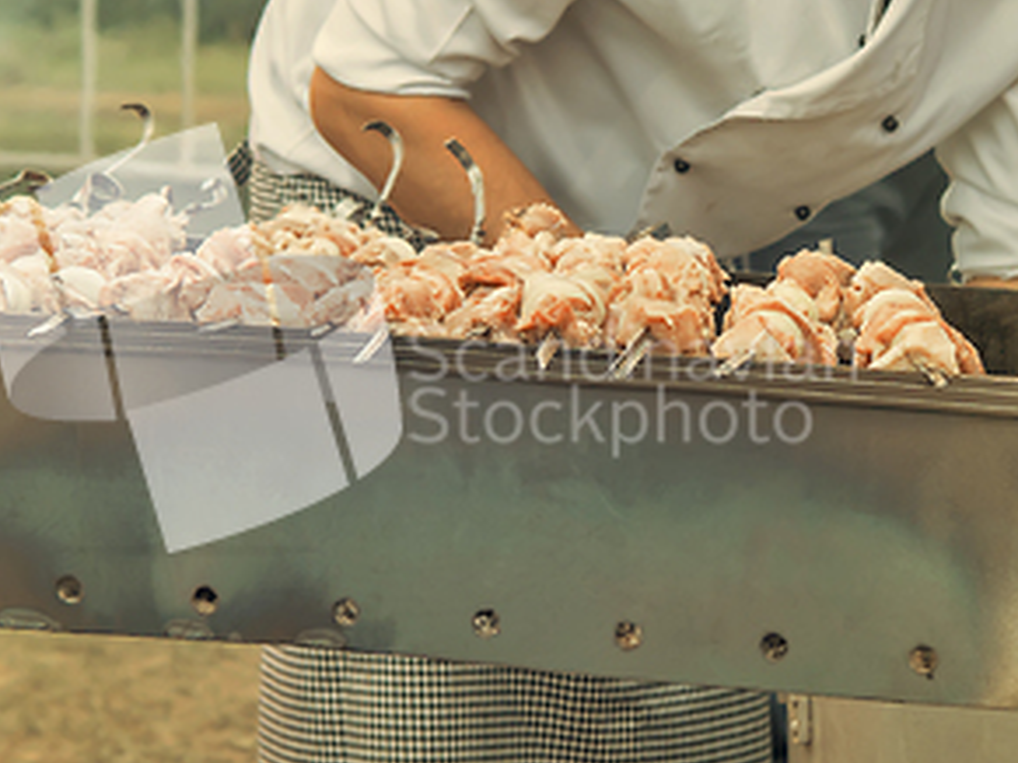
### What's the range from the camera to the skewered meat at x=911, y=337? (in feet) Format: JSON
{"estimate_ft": 6.9}

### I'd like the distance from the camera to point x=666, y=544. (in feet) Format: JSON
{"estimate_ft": 6.8}

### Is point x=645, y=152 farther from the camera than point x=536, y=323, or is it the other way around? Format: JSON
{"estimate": "point x=645, y=152"}

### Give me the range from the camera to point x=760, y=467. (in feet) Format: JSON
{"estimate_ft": 6.7}

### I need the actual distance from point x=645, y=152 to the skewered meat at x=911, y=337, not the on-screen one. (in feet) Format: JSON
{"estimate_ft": 3.3}

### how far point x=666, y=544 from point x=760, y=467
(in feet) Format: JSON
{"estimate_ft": 0.3}

